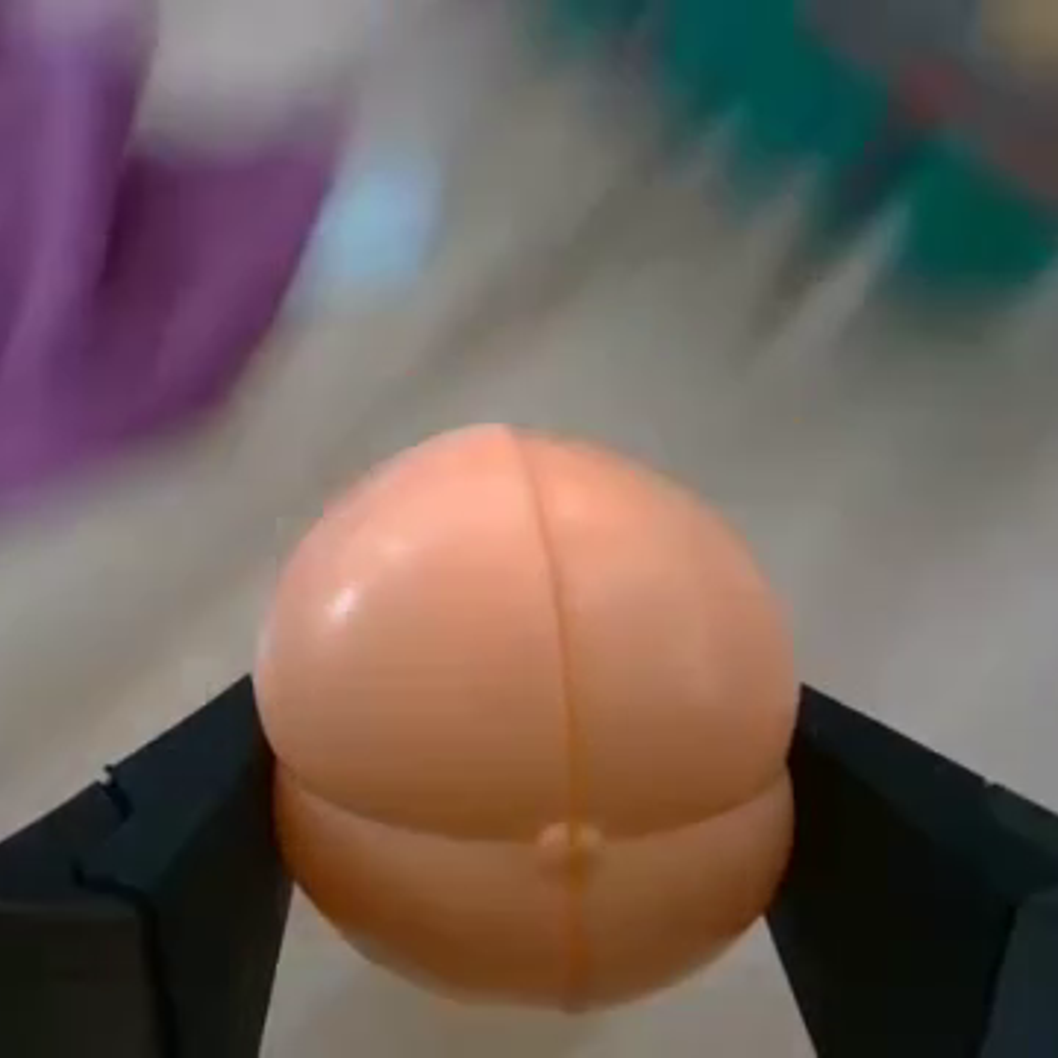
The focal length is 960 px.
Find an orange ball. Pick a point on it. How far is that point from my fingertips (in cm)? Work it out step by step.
Where the fingertips would meet: at (513, 705), depth ≈ 11.0 cm
Orange ball: at (524, 674), depth ≈ 7.3 cm
Ahead = object depth - fingertip depth = 7.3 - 11.0 = -3.7 cm
Right of the fingertips ≈ -0.2 cm
Down from the fingertips ≈ -0.9 cm
Total distance = √(ahead² + right² + down²) = √((-3.7)² + (-0.2)² + (-0.9)²) = 3.8 cm
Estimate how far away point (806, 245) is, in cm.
25.6
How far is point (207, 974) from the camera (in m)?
0.071
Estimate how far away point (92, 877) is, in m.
0.060
